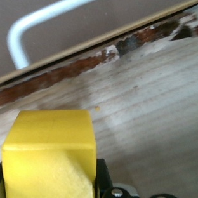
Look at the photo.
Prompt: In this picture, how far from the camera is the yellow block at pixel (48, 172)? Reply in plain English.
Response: The yellow block at pixel (48, 172) is at a depth of 129 millimeters.

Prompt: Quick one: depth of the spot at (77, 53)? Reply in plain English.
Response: Seen from the camera, the spot at (77, 53) lies at a depth of 142 millimeters.

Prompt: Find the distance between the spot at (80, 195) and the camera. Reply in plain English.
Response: Measured from the camera, the spot at (80, 195) is 134 millimeters away.

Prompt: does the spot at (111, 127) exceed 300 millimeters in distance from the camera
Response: no

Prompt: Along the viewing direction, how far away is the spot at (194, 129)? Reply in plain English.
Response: In camera coordinates, the spot at (194, 129) has a depth of 225 millimeters.

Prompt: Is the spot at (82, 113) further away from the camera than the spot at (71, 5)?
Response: no

